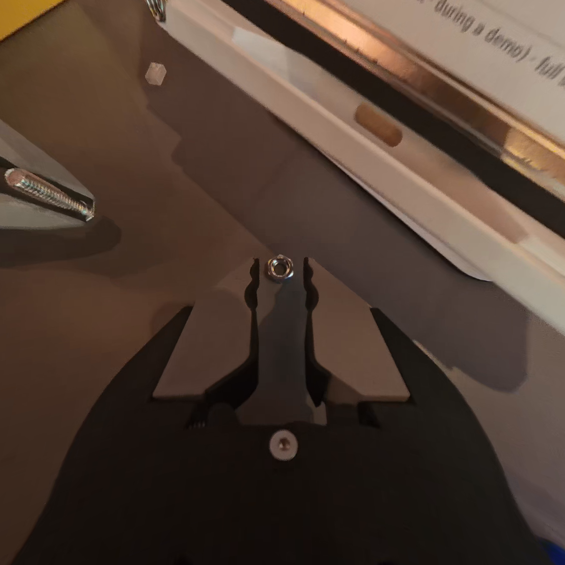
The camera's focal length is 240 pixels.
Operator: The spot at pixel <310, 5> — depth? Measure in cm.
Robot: approximately 8 centimetres
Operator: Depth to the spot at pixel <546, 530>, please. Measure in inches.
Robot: approximately 5 inches
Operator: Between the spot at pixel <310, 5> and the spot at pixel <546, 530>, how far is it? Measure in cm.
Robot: approximately 26 centimetres
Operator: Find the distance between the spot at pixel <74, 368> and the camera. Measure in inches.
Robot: approximately 6 inches
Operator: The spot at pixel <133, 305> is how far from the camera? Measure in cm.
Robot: approximately 16 centimetres
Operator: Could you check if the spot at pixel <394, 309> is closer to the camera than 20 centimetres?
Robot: yes
